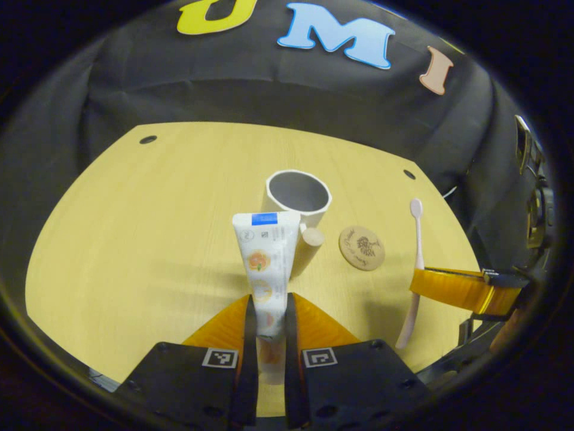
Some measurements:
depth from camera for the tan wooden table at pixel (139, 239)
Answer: 23.5 cm
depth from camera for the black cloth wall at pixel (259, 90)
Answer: 49.2 cm
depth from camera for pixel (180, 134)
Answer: 46.8 cm
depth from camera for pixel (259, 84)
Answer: 47.4 cm
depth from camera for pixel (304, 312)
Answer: 11.5 cm
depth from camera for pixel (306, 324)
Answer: 9.9 cm
